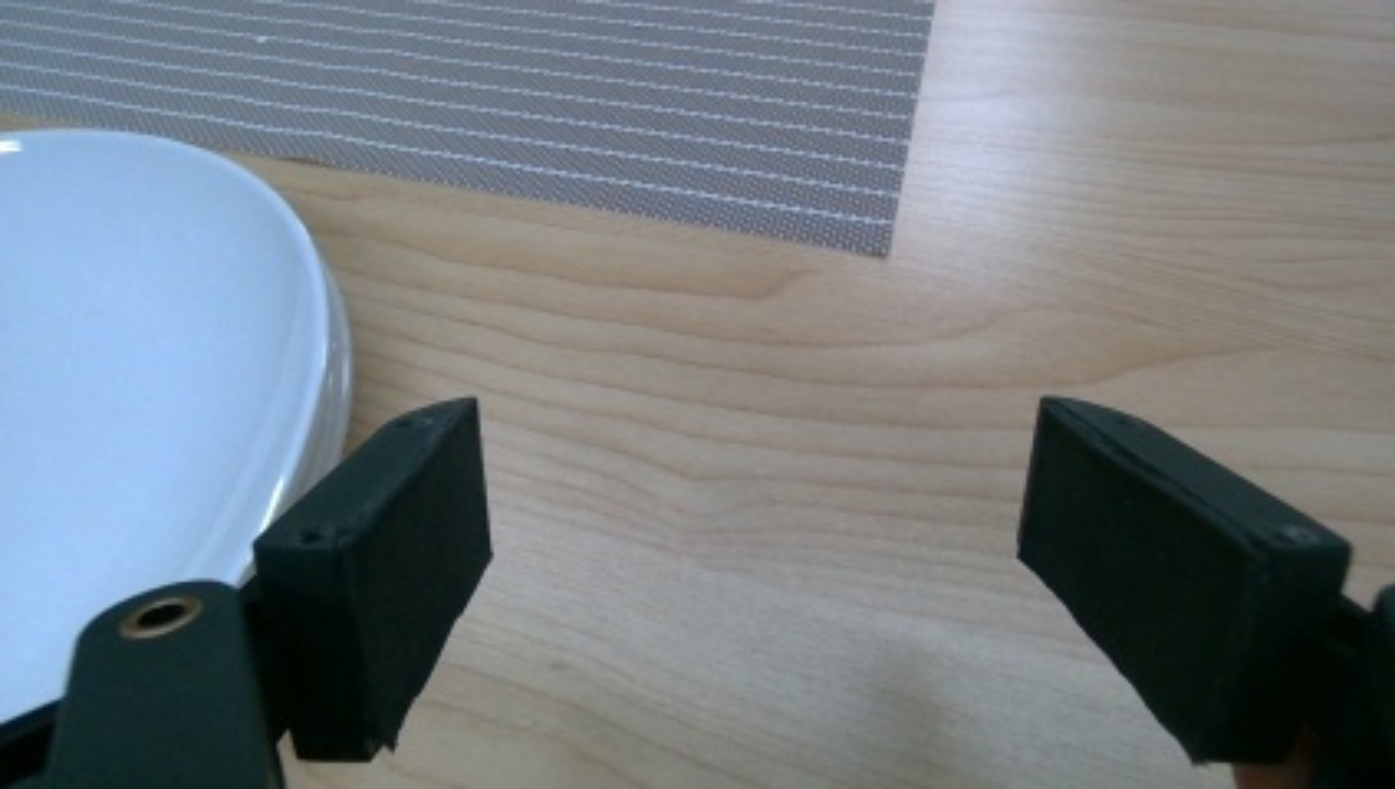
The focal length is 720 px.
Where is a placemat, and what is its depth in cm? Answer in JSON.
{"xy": [715, 113], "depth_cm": 23.0}
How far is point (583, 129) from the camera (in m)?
0.228
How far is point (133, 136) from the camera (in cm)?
18.4
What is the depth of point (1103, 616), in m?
0.079
